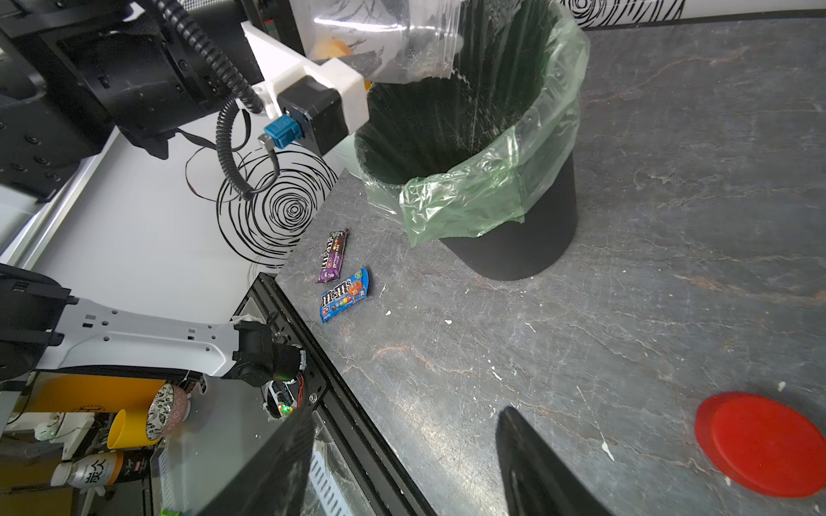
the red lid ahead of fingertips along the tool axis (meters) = 0.093
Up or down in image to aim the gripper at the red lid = down
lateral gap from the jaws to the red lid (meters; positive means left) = -0.275
